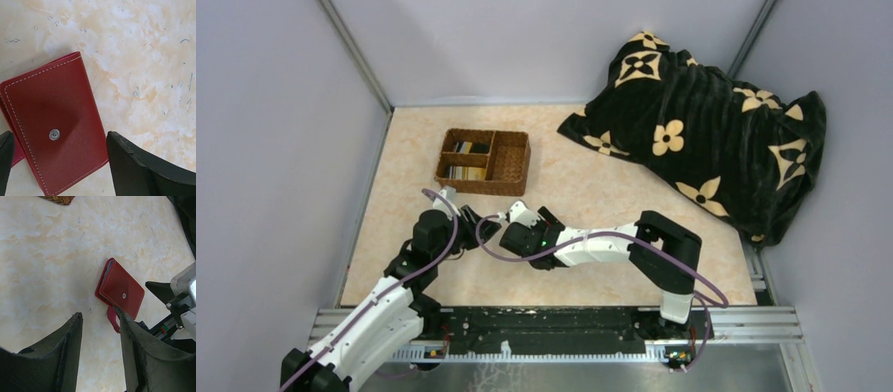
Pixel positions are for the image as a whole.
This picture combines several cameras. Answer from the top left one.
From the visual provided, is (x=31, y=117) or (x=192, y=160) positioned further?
(x=192, y=160)

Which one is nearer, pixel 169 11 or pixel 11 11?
pixel 11 11

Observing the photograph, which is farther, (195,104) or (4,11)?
(195,104)

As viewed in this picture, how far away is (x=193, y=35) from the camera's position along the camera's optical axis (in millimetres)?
291

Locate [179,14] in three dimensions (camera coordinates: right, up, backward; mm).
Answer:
(93, 98, -268)

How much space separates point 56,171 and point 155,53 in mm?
169

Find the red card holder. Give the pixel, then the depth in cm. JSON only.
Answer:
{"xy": [55, 123], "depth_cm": 16.1}

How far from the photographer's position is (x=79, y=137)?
0.18 meters

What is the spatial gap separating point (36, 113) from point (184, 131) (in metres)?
0.23

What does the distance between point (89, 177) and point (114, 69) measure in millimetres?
114

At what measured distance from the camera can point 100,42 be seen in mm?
203

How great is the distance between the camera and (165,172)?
3.14 inches

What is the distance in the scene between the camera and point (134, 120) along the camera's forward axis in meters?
0.24

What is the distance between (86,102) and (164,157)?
165mm

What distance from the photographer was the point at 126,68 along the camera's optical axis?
228 mm

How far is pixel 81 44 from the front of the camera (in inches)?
7.50

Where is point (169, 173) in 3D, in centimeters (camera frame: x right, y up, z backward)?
(2.5, -2.7, -7.8)

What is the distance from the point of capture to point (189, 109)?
1.009ft
